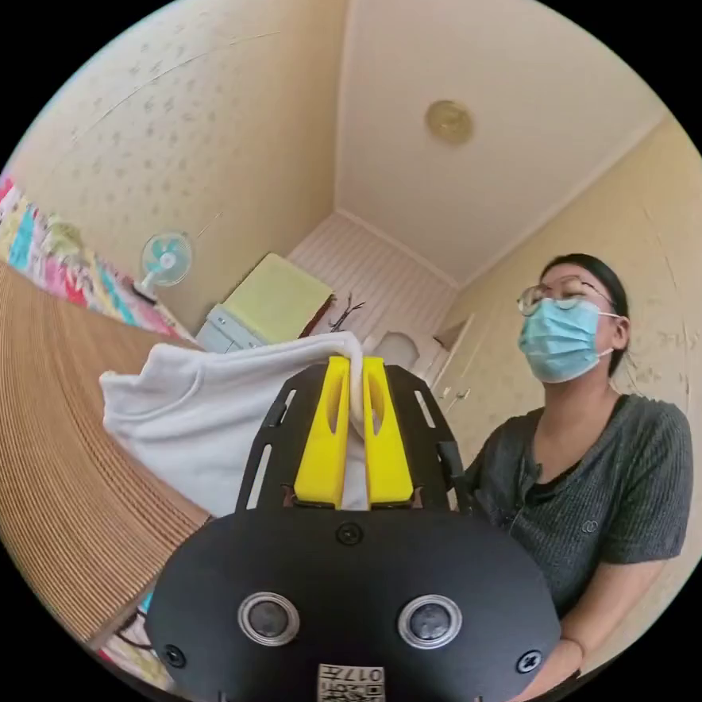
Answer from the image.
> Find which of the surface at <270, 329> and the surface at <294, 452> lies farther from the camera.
surface at <270, 329>
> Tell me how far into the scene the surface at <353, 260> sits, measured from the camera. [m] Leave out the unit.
3.13
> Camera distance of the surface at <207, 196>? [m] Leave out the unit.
1.38
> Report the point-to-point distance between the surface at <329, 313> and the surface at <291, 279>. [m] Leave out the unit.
0.66
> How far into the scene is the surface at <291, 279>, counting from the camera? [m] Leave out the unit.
2.64
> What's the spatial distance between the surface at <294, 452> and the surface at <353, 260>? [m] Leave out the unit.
3.35
